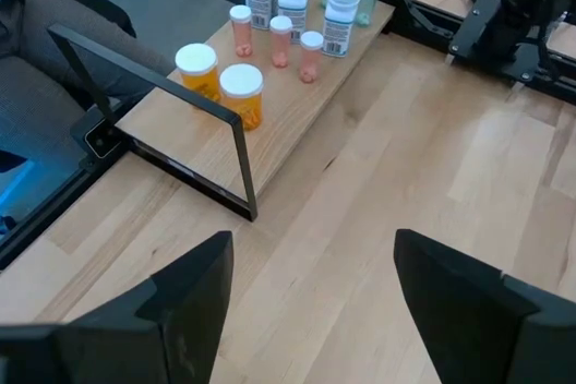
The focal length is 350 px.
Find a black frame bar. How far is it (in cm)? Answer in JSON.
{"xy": [66, 37], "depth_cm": 29.9}
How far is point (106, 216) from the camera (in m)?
0.417
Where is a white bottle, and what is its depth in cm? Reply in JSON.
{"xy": [333, 48], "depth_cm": 48.2}
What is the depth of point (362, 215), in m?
0.423
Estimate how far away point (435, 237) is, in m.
0.411
